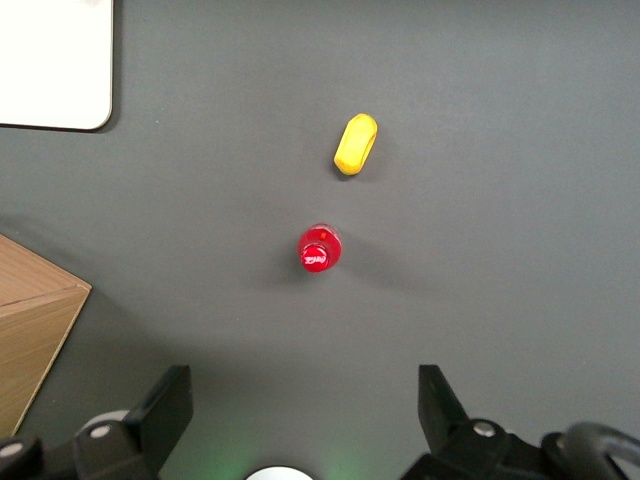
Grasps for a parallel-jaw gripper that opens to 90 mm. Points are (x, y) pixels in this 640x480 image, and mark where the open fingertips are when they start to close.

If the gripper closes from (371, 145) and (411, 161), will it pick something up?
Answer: No

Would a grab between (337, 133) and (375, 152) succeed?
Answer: Yes

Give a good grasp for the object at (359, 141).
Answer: [[335, 137], [375, 155]]

